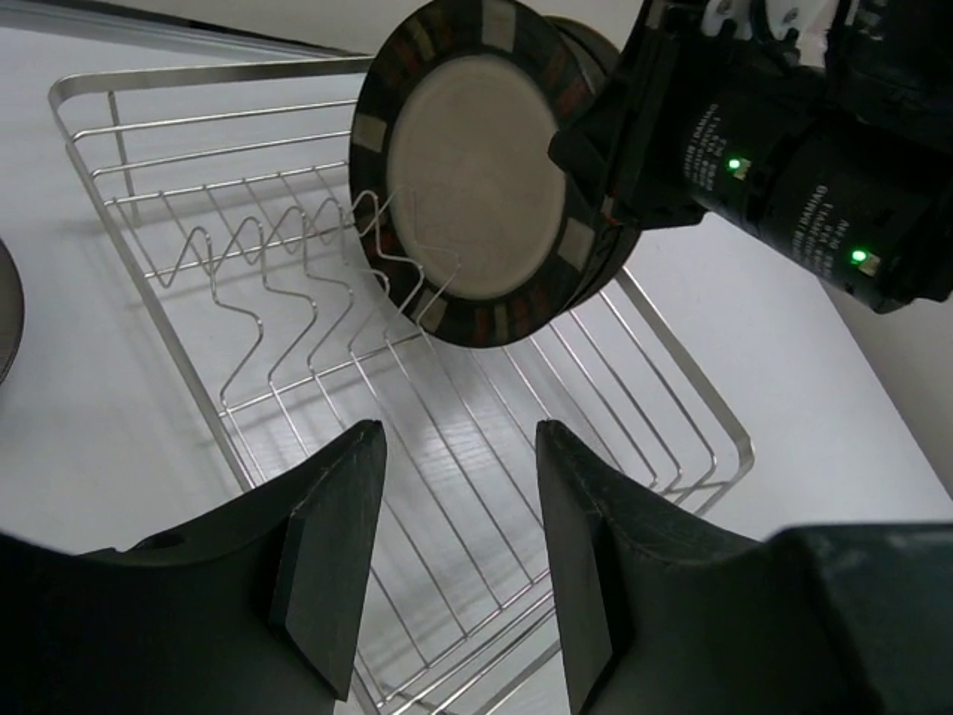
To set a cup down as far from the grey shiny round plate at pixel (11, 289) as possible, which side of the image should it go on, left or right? Right
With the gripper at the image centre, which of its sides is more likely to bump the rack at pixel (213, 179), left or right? Left
